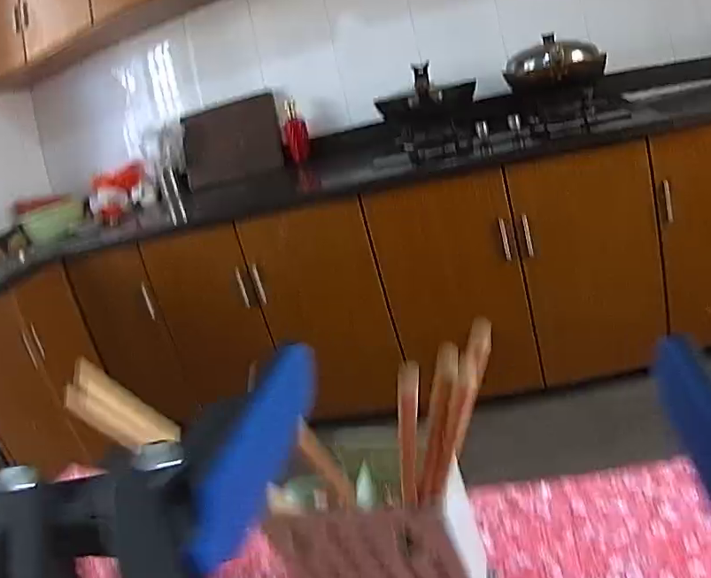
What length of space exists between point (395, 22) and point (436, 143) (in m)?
0.577

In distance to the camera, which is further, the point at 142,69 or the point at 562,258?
the point at 142,69

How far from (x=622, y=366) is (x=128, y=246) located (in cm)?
157.0

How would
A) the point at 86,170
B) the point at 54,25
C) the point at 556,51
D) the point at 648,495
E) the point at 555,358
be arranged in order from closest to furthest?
the point at 648,495 < the point at 556,51 < the point at 555,358 < the point at 54,25 < the point at 86,170

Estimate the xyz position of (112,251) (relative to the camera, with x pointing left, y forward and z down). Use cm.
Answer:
(82.5, 171.0, -9.2)

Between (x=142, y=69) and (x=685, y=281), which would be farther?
(x=142, y=69)

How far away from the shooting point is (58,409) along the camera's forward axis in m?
1.662

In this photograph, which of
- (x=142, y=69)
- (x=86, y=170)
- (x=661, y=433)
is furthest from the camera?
(x=86, y=170)

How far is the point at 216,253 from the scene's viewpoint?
1598 mm

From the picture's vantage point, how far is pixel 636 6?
60.03 inches

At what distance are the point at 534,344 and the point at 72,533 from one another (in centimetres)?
151.2

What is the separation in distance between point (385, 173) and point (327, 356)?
57.6 cm

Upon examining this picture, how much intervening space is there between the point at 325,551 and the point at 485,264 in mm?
1178

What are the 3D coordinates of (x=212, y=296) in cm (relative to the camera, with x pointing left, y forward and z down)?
(44.7, 166.4, 3.5)

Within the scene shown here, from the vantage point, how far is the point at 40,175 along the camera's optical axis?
92.54 inches

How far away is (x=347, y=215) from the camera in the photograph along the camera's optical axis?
1.455 metres

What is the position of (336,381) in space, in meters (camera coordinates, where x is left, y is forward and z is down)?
(0.064, 1.680, 0.283)

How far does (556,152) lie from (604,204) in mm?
188

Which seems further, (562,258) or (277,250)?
(277,250)

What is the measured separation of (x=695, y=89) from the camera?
4.736 feet

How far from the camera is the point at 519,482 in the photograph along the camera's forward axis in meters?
1.288

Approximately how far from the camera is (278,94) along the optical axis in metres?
1.963

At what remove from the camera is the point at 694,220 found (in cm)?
123.7
